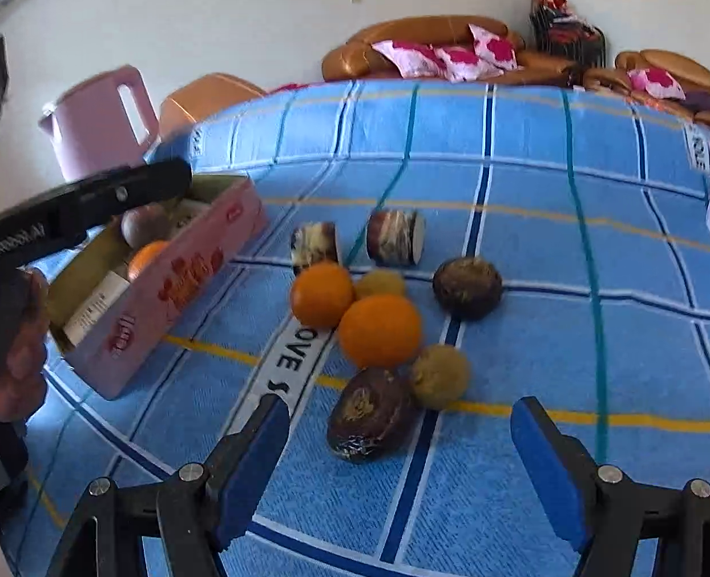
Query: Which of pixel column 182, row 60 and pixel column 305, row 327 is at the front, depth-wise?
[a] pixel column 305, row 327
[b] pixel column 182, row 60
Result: a
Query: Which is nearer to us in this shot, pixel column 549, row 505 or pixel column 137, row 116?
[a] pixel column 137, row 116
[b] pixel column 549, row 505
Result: b
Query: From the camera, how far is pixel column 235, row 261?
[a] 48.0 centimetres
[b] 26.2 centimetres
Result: b
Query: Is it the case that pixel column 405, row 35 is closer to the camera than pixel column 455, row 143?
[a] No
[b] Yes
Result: a
